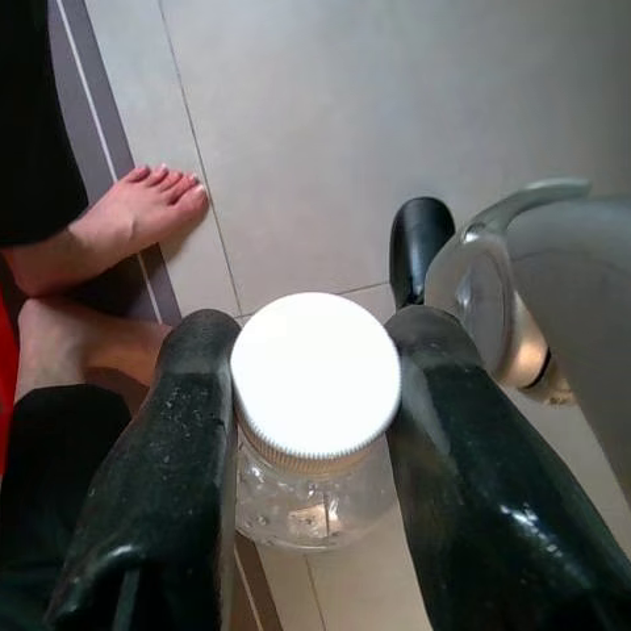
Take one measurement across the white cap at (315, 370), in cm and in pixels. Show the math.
Actual size: about 2.8 cm
Edges: (304, 293), (330, 469)
Size in pixels = sqrt((330 - 304)^2 + (469 - 293)^2) = 178 px
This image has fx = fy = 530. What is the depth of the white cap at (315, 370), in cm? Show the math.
Distance = focal length * actual size / size in pixels = 530 * 2.8 / 178 = 8.3 cm
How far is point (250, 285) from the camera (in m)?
0.65
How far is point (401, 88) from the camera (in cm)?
58.8
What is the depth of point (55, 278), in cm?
59.5
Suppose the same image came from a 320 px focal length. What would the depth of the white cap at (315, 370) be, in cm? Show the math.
Distance = focal length * actual size / size in pixels = 320 * 2.8 / 178 = 5.0 cm
